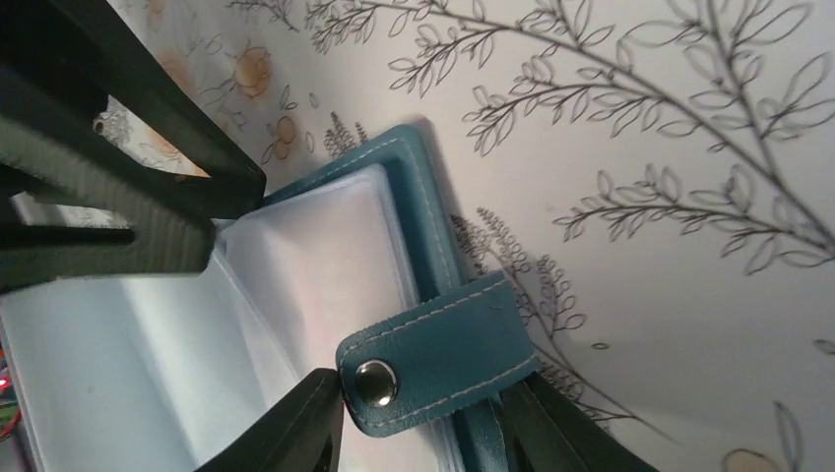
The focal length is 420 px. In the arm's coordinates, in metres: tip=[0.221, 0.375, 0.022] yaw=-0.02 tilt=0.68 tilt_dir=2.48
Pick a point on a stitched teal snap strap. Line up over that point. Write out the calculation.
Stitched teal snap strap: at (453, 346)
Spot straight below the gripper: (427, 389)
Error right in the picture: about 0.011 m
Error up in the picture: about 0.013 m
Picture right, in the arm's axes = (cos(yaw), sin(yaw)) = (cos(-0.02), sin(-0.02)) = (1.000, -0.020)
Picture up, in the arm's axes = (-sin(yaw), cos(yaw)) = (0.020, 1.000)
Move = error right * picture right + error up * picture up = 0.011 * (1.000, -0.020) + 0.013 * (0.020, 1.000) = (0.011, 0.013) m
Goal = tip + move = (0.221, 0.375) + (0.011, 0.013) = (0.232, 0.388) m
Distance to move = sqrt(0.011^2 + 0.013^2) = 0.017 m
Lined up already (within 0.02 m)? 0.017 < 0.02, so yes
